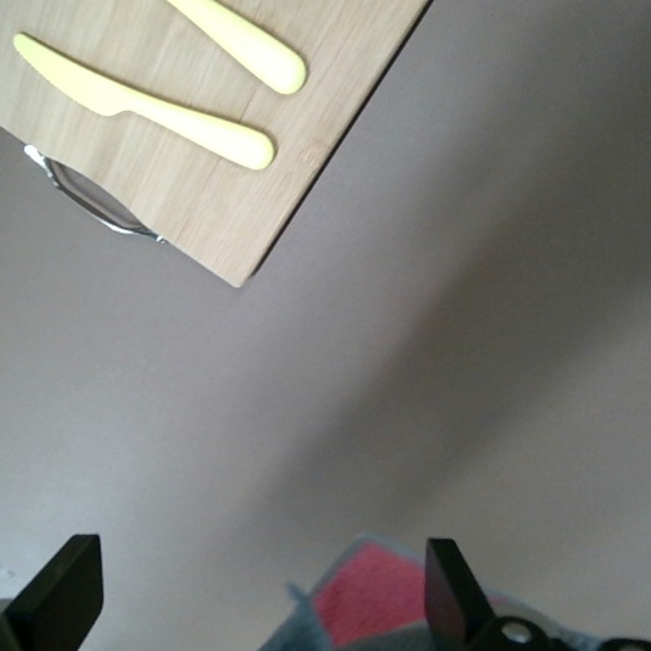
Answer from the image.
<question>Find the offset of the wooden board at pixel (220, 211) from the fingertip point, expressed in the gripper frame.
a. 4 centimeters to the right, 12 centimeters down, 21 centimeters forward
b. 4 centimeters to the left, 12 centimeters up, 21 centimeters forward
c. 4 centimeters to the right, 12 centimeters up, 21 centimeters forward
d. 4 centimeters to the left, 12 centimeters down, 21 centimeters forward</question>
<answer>b</answer>
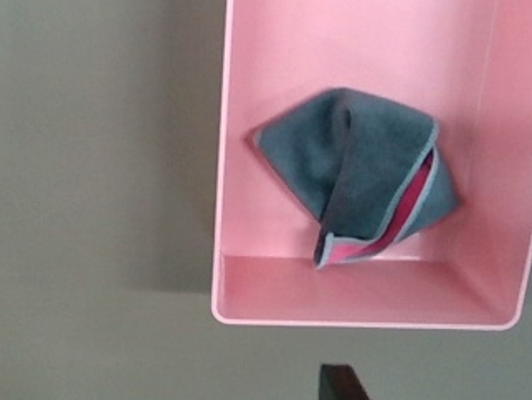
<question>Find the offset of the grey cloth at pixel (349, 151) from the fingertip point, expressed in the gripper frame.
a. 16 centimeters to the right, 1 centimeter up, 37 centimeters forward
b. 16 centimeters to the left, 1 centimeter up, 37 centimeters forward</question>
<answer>a</answer>
